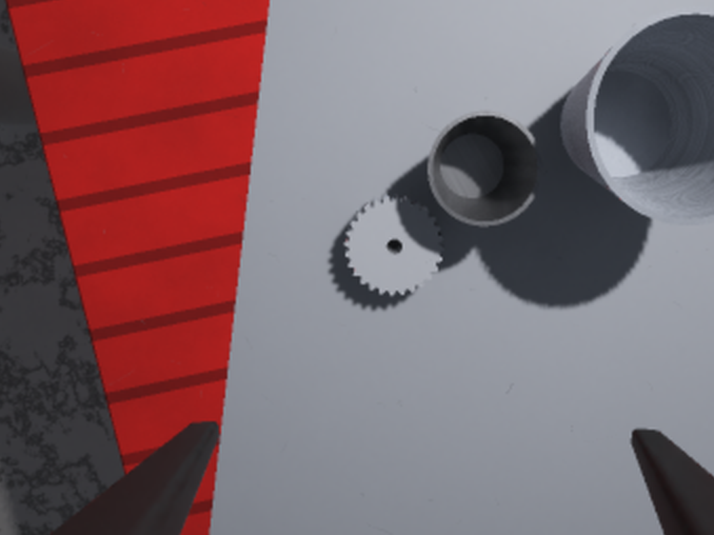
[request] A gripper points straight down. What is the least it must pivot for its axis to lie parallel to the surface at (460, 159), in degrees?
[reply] 90
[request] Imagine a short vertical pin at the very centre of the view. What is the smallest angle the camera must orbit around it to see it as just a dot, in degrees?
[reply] 10
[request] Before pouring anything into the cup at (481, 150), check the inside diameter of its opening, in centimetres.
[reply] 5.0
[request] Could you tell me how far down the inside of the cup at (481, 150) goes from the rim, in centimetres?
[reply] 4.5
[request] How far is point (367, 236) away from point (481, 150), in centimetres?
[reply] 7.6
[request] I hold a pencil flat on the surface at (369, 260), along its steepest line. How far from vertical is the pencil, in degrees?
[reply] 90
